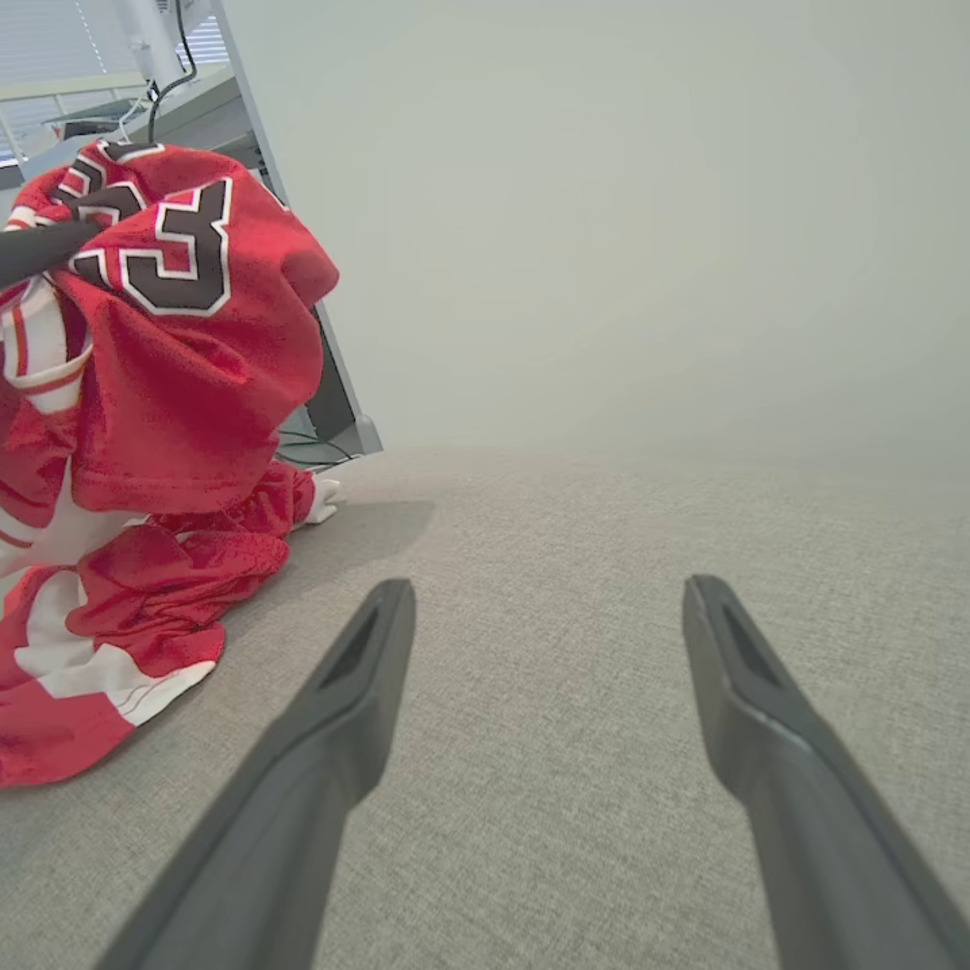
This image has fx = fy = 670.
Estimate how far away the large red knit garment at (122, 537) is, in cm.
28.8
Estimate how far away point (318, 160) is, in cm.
89.5
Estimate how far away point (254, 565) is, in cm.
34.4
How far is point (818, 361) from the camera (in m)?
0.634
